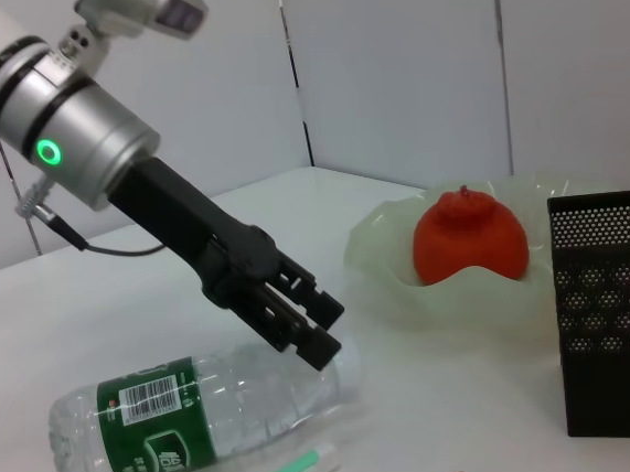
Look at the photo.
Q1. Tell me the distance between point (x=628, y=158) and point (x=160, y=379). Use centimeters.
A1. 41.2 cm

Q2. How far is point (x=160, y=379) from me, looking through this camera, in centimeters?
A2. 36.9 cm

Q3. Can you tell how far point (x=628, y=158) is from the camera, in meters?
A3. 0.551 m

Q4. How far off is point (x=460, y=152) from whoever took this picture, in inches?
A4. 28.2 in

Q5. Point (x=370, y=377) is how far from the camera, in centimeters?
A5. 43.5 cm

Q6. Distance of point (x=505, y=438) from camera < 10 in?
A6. no

